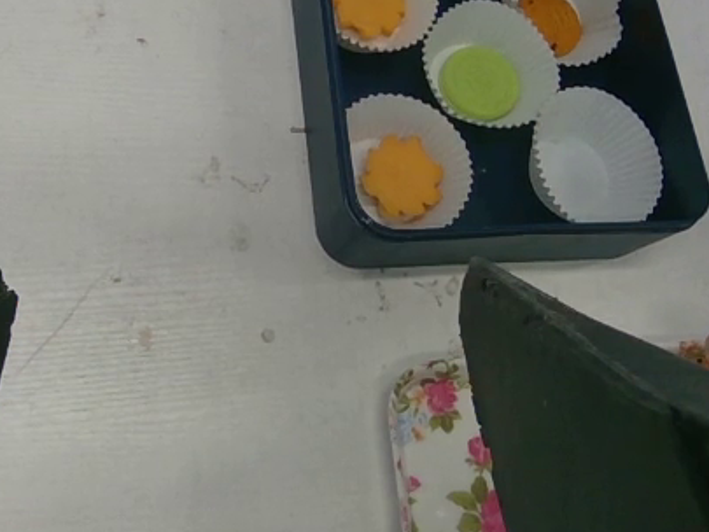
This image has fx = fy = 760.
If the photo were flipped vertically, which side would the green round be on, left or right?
right
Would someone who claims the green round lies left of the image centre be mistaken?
yes
